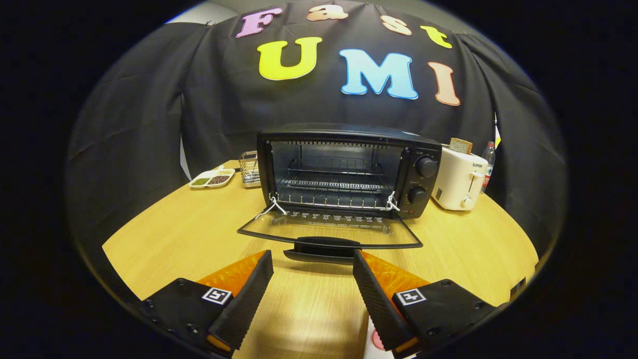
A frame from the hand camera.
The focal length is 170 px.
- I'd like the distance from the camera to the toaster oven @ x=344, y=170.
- ~50.0cm.
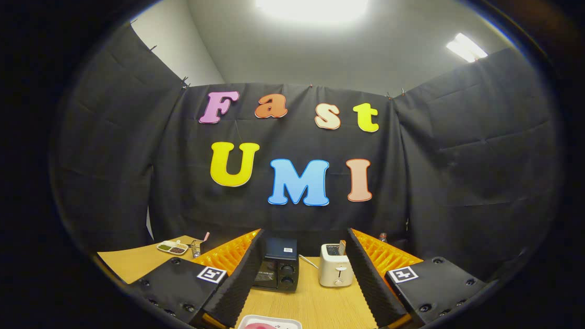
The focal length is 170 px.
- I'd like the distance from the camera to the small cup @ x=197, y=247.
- ~60.1cm.
